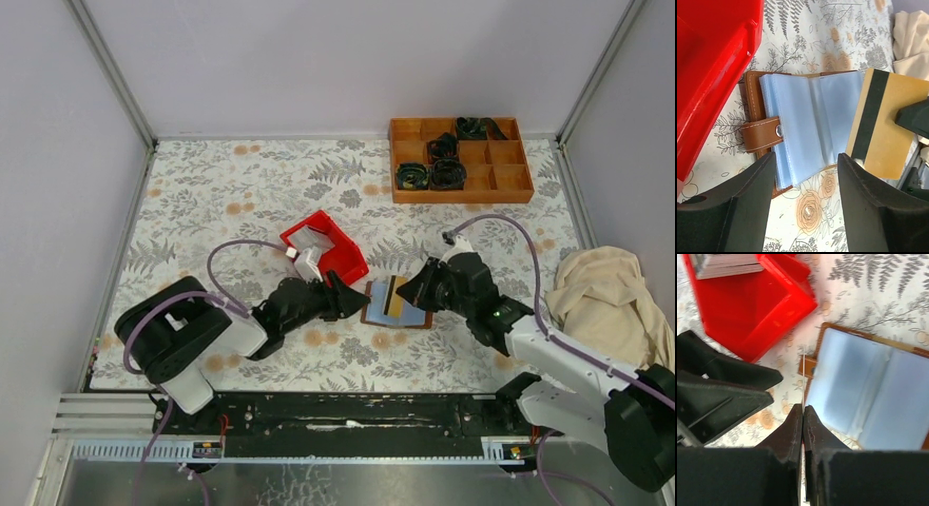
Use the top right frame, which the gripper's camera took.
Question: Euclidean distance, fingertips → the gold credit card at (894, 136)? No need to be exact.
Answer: 3 in, roughly.

